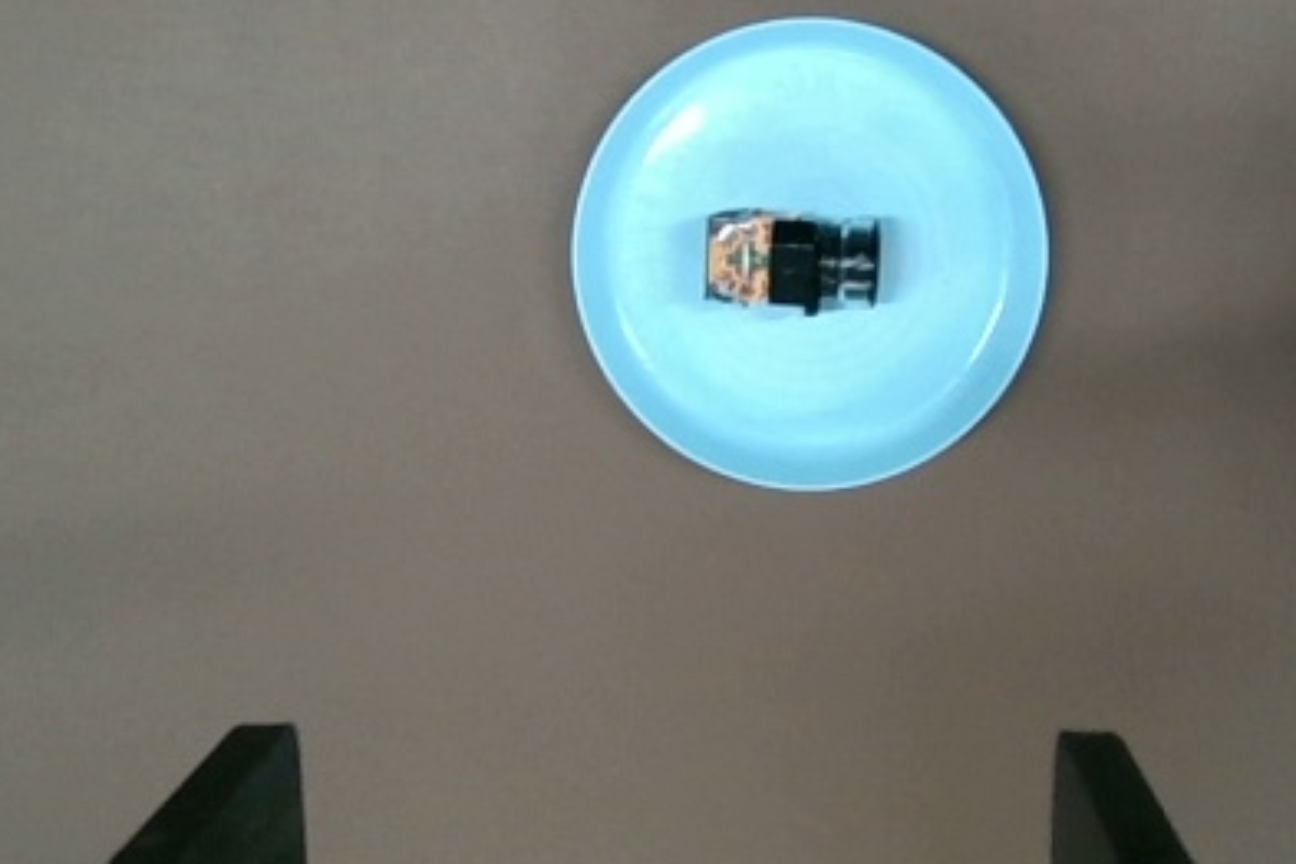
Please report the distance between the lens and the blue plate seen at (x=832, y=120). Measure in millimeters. 501 millimeters
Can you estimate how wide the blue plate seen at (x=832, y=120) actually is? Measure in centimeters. 18.7 centimeters
